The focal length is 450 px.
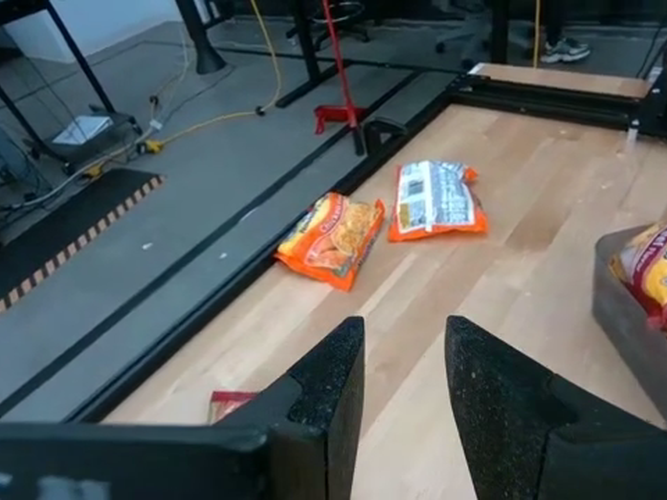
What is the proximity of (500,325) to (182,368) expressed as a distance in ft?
1.127

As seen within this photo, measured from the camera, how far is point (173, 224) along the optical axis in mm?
2254

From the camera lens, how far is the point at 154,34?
479.7cm

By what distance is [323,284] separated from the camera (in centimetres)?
54.9

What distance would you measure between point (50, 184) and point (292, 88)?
1.638 metres

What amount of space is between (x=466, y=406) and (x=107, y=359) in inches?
73.45

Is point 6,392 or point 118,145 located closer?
point 6,392

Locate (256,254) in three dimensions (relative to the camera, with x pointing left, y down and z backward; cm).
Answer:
(9.8, 0.6, -58.8)

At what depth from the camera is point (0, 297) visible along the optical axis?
2094mm

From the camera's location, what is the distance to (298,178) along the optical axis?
2.315 metres

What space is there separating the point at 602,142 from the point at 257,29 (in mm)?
4087

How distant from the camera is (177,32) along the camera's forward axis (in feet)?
15.406

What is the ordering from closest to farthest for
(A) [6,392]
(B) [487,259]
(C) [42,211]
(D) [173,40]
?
1. (B) [487,259]
2. (A) [6,392]
3. (C) [42,211]
4. (D) [173,40]

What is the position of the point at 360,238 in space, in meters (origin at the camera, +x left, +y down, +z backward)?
(-0.035, -0.015, -0.570)

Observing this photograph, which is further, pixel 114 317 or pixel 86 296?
pixel 86 296

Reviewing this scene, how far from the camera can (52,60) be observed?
4.105 m

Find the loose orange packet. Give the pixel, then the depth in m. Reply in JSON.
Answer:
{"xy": [334, 238], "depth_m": 0.559}

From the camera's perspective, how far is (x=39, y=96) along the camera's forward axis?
352.6 cm
